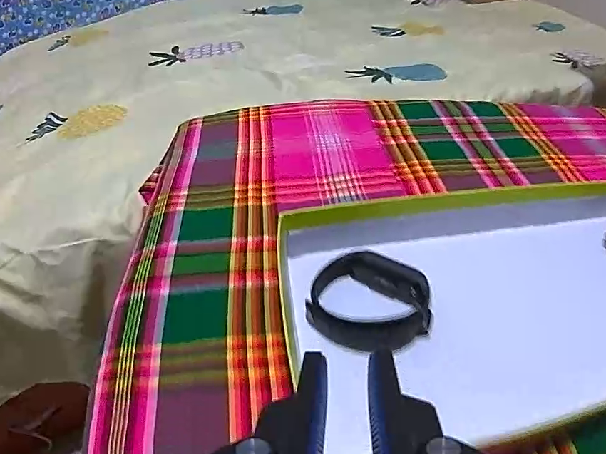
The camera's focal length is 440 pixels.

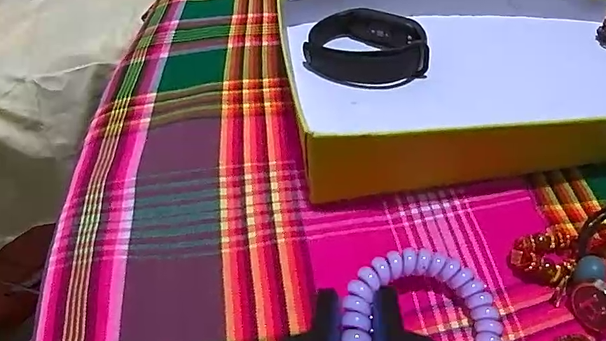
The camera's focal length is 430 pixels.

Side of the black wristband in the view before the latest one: right.
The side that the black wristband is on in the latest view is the right.
